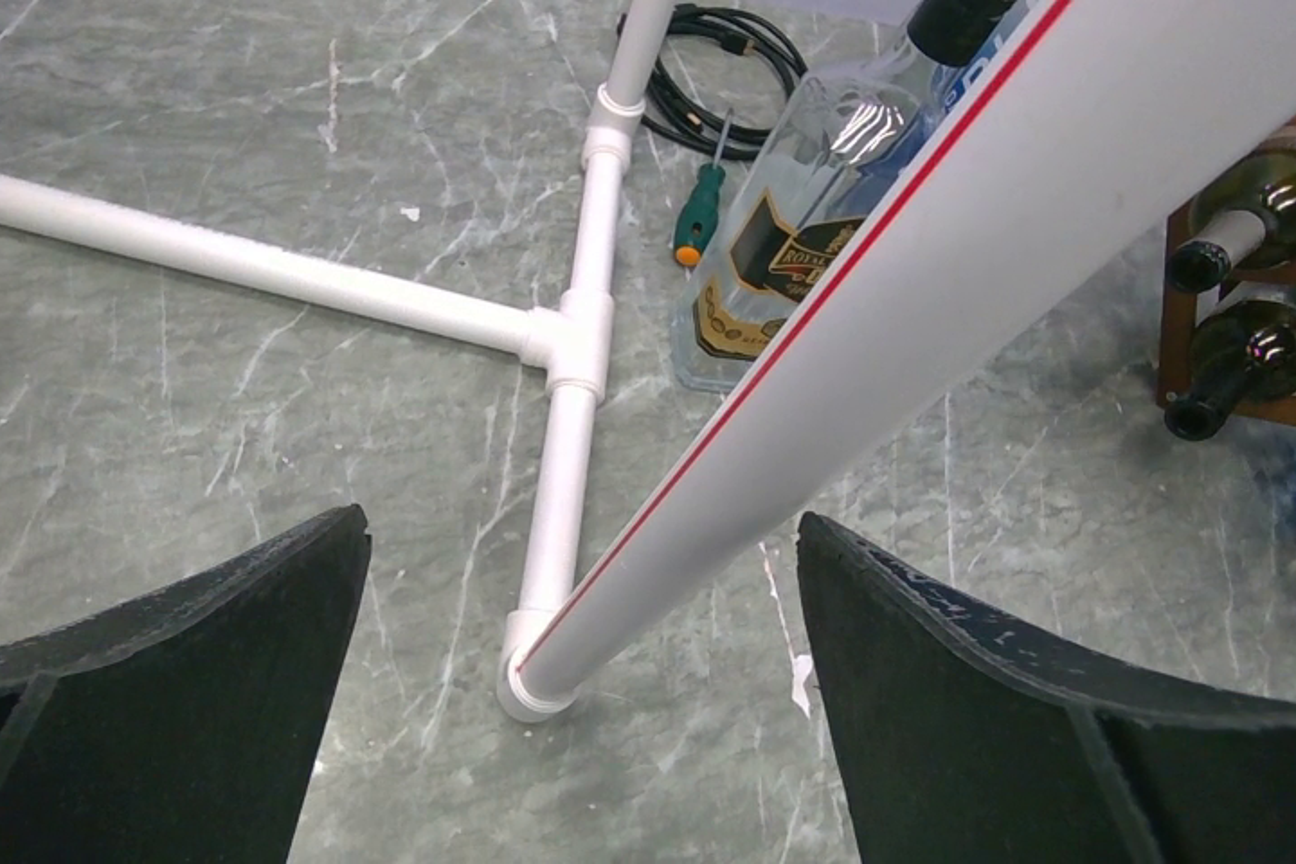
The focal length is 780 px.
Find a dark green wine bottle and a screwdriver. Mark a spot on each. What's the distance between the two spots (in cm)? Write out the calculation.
Dark green wine bottle: at (1257, 342), depth ≈ 51.7 cm
Screwdriver: at (701, 202), depth ≈ 53.1 cm
Gap in the image plane ≈ 38.6 cm
Depth gap = 53.1 - 51.7 = 1.4 cm
Straight-line distance = √(gap in the image plane² + depth gap²) = √(38.6² + 1.4²) = 38.6 cm
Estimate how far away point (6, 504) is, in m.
0.35
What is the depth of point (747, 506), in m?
0.15
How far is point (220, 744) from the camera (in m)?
0.09
